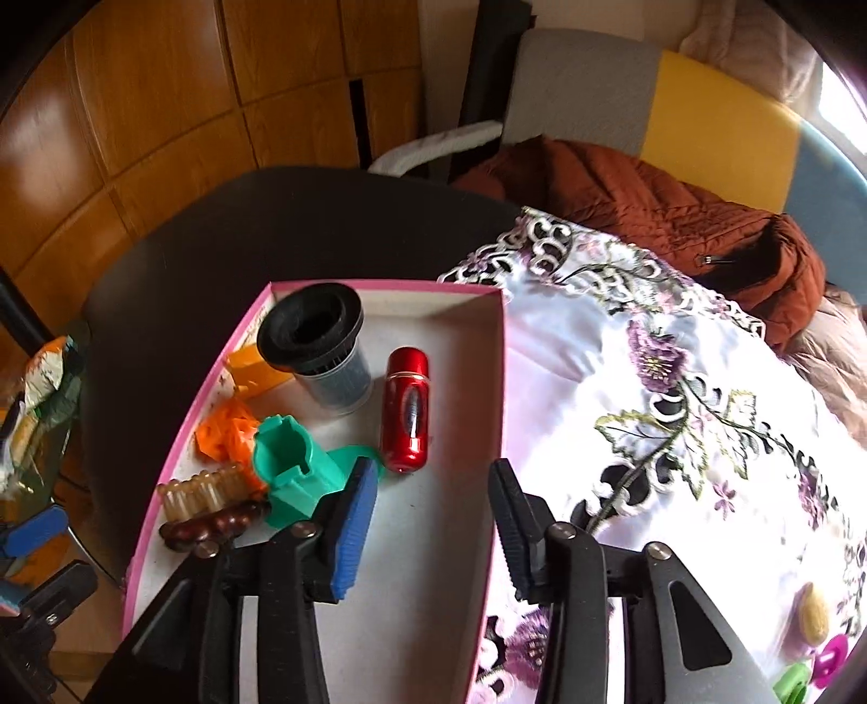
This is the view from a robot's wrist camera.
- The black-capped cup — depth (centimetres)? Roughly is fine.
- ~15 cm
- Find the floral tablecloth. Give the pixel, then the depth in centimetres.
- (678, 406), 19 cm
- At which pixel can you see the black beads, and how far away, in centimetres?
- The camera can't see the black beads from here.
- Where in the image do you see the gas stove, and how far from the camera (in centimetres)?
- I'd need a view that shows the gas stove, and this one doesn't.
